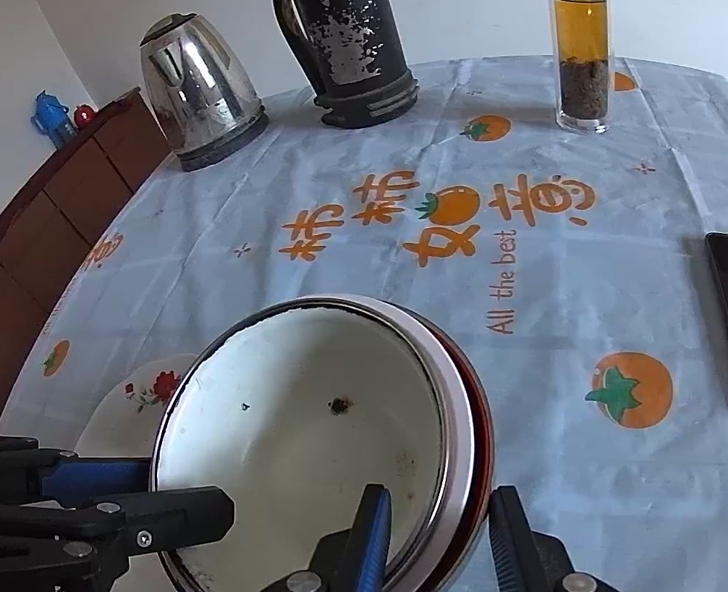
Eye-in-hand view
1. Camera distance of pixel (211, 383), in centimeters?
~16.2 cm
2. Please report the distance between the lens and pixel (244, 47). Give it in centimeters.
~186.1 cm
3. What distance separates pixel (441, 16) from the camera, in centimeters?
~149.4 cm
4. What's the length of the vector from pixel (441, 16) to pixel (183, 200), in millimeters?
~1428 mm
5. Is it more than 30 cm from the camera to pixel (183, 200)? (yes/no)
yes
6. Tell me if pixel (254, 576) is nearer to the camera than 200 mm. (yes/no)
yes
